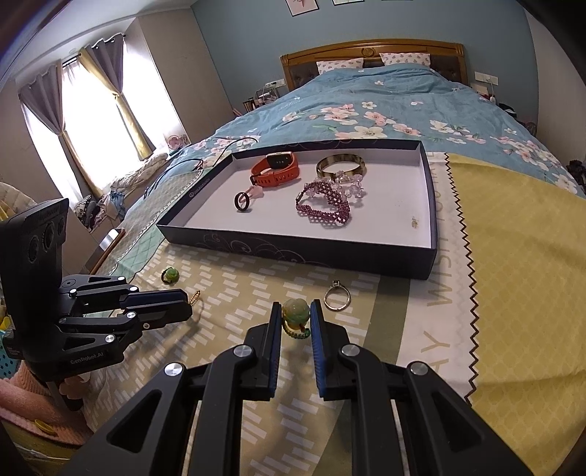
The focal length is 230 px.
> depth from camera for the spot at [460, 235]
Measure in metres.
about 0.153 metres
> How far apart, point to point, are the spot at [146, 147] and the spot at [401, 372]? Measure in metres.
about 2.753 metres
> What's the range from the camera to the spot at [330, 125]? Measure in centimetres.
about 53.6 centimetres
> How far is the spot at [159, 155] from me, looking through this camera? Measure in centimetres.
about 185.7 centimetres
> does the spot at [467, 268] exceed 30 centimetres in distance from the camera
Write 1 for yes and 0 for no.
0
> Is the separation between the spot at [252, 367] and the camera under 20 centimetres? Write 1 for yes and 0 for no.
1
